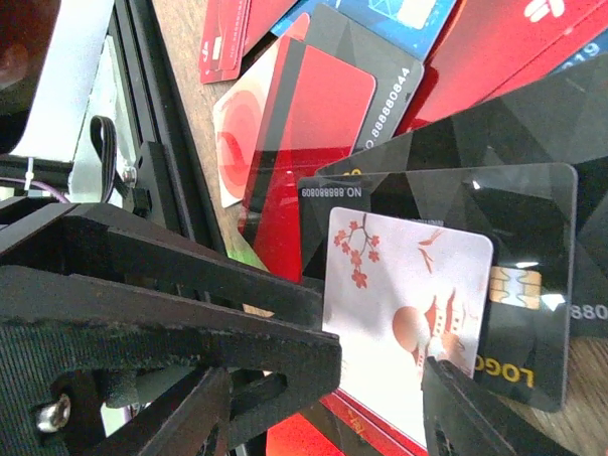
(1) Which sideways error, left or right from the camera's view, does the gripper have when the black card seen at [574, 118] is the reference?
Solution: left
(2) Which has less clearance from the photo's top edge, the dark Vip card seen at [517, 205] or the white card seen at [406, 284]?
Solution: the dark Vip card
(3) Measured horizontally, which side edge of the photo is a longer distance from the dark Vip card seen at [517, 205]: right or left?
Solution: left
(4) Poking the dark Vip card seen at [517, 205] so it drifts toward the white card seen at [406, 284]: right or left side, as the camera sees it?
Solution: right
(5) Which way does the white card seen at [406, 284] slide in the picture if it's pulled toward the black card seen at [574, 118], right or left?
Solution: right
